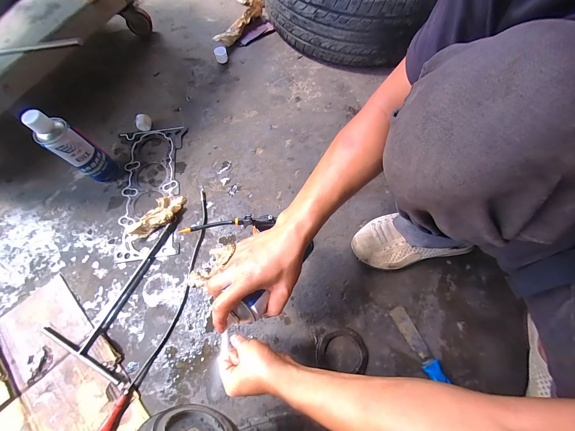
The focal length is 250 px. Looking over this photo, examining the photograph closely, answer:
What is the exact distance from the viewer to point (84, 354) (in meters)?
0.475

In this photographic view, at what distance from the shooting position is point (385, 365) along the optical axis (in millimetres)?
469

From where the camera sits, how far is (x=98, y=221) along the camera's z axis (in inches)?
23.15

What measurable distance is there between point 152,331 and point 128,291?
10.2 cm

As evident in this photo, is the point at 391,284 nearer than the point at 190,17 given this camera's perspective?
Yes

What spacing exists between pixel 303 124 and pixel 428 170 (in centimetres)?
55.9

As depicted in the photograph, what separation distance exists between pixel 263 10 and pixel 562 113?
3.188 feet

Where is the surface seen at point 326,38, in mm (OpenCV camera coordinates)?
(106, -485, 678)

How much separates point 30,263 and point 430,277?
0.884 metres

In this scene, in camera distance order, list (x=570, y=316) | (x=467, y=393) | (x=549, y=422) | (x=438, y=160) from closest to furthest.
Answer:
1. (x=438, y=160)
2. (x=549, y=422)
3. (x=467, y=393)
4. (x=570, y=316)

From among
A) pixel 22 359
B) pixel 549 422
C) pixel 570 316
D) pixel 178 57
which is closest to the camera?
pixel 549 422

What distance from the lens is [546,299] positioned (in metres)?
0.317

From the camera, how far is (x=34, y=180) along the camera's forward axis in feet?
2.059

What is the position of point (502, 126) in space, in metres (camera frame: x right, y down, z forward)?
(0.112, -0.047, 0.129)

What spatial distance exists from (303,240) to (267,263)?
0.183 ft

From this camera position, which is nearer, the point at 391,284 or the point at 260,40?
the point at 391,284

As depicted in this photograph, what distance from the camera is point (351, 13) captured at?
0.610m

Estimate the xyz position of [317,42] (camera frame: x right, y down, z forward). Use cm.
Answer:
(8.5, -49.0, 70.0)

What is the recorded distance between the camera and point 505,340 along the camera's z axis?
0.484 m

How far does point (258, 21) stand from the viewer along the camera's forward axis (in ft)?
2.700

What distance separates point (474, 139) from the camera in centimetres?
13.8

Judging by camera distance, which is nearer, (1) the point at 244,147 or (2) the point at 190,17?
(1) the point at 244,147

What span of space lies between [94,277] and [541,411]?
0.706m
